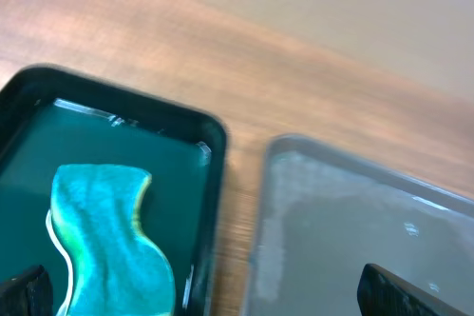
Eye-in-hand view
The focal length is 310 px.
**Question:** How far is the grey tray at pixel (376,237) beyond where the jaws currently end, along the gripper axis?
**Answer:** approx. 0.176 m

